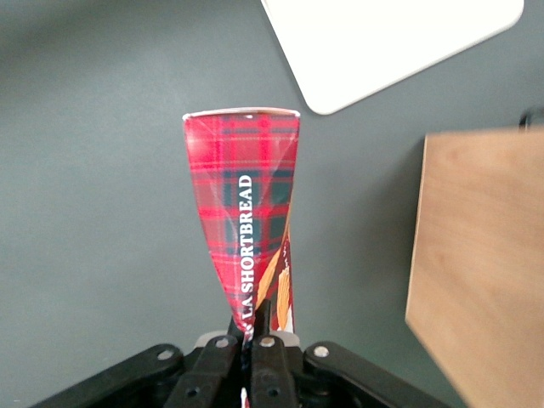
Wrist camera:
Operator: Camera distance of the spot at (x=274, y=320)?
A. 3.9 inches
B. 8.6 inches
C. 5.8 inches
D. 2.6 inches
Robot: C
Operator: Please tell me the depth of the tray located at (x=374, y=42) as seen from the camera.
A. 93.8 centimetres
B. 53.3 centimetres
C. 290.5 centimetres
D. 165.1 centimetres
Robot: B
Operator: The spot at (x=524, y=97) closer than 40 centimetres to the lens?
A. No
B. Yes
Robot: A
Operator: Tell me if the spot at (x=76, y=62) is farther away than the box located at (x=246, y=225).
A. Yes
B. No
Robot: A
